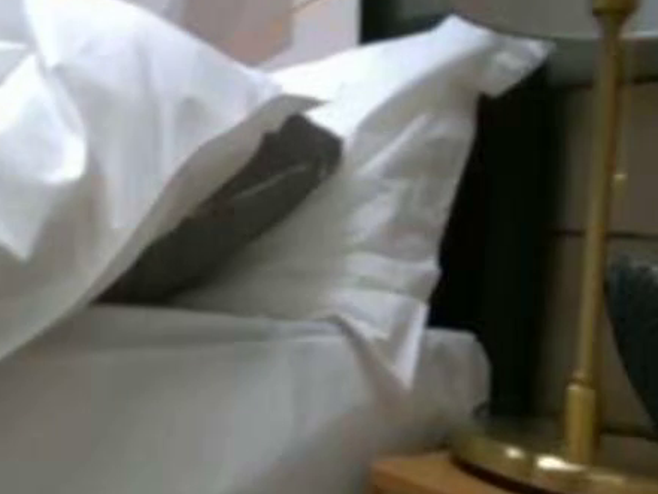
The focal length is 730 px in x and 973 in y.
I'd like to know which is nearer the camera: the bed near <26, 155> or the spot at pixel <484, 357>. Tell me briefly. That would be the bed near <26, 155>.
Along the viewing direction, how far away is the brass lamp near <613, 44> in meters? Tell me briefly. The brass lamp near <613, 44> sits about 0.738 meters away.
Which is farther away in this picture, the spot at pixel <455, 255> or the spot at pixel <308, 411>? Tell me briefly. The spot at pixel <455, 255>.
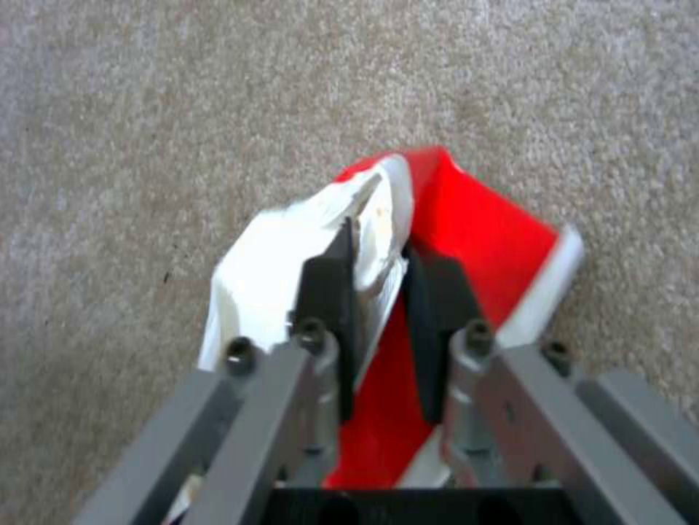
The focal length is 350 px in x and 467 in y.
I'd like to know which is nearer the camera: the spot at pixel <242, 103> or the red-and-white wrapper near <480, 237>. Tell me briefly. That would be the red-and-white wrapper near <480, 237>.
Along the viewing direction, how far away is the spot at pixel <518, 356> in meters? Tell me briefly. The spot at pixel <518, 356> sits about 0.069 meters away.
Which is farther away in this picture, the spot at pixel <453, 270> or the spot at pixel <298, 90>? Tell me briefly. The spot at pixel <298, 90>.
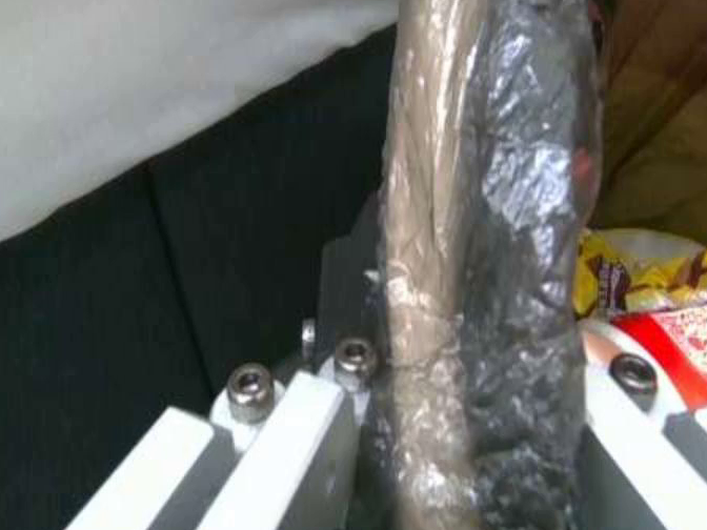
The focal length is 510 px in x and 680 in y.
I'd like to know which is nearer the camera: the spot at pixel <471, 440> or the spot at pixel <175, 8>. Tell me briefly. That would be the spot at pixel <471, 440>.
Along the viewing direction, how far away is the spot at pixel <521, 490> in meters? Tell me briefly. The spot at pixel <521, 490> sits about 0.087 meters away.
